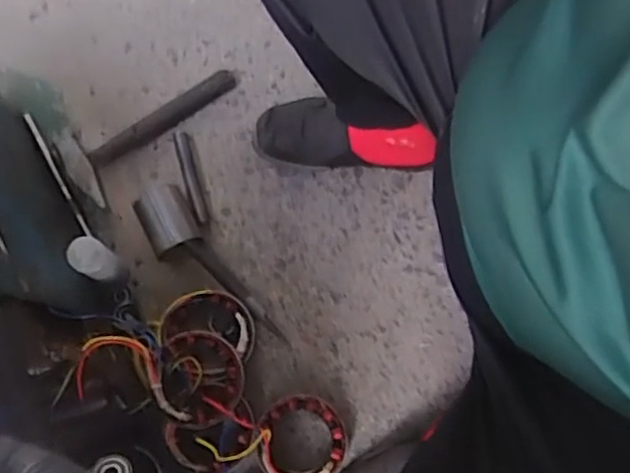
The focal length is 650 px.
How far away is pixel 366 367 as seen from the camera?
0.883 meters

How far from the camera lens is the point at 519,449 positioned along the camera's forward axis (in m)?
0.440

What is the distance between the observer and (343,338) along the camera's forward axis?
0.894m

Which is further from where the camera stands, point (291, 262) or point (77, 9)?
point (77, 9)

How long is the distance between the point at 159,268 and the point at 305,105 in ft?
1.014

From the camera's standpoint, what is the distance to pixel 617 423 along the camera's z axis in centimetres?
44.8

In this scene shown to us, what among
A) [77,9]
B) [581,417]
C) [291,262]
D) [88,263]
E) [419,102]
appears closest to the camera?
[581,417]

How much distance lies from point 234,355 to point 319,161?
0.288 m

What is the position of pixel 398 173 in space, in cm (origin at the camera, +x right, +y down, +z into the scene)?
(11.9, -9.0, 93.5)

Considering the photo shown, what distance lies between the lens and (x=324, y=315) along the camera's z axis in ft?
2.952

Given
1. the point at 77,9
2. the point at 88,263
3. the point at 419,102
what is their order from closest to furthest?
the point at 419,102
the point at 88,263
the point at 77,9

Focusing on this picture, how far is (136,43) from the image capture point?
99.6cm

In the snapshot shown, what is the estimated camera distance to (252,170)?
95.0cm

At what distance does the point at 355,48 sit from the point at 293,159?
37.4 cm

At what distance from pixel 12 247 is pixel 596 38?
618mm

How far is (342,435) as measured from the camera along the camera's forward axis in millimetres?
835

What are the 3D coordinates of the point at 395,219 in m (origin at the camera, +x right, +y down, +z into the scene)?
(0.114, -0.024, 0.929)

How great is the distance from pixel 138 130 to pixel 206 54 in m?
0.159

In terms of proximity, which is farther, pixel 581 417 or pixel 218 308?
pixel 218 308

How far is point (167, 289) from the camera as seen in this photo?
3.038 feet

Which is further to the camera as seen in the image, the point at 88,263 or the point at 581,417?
the point at 88,263

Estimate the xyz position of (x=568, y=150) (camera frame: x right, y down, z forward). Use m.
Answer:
(0.134, -0.046, 0.345)

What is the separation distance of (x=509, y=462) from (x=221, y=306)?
0.504 metres
